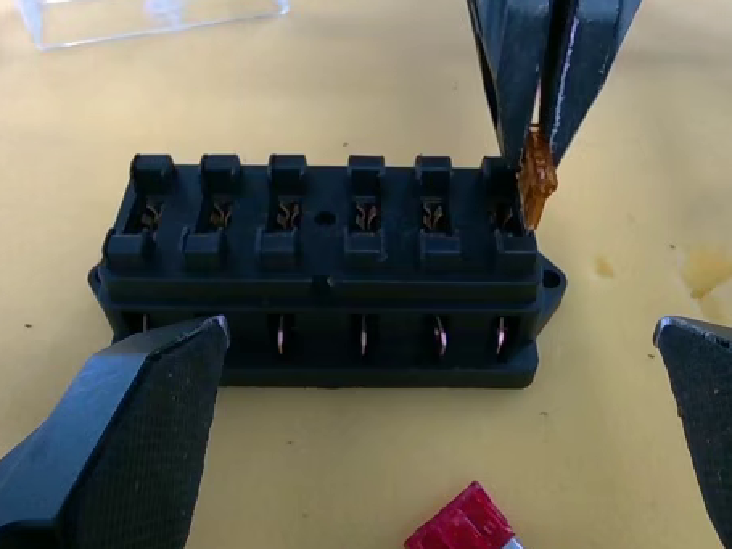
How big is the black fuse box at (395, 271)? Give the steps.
Actual span ≈ 10.6 cm
Opposite edges: (95, 268), (562, 274)
Span in the image = √((562 − 95)² + (274 − 268)²) = 467 px
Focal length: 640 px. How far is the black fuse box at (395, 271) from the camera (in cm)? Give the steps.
Distance = focal length × actual span / span in the image = 640 × 10.6 / 467 = 14.5 cm
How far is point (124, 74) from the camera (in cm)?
22.7
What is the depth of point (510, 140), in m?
0.133
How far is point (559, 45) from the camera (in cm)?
12.0
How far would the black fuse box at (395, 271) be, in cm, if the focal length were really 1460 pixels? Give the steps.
Distance = focal length × actual span / span in the image = 1460 × 10.6 / 467 = 33.1 cm
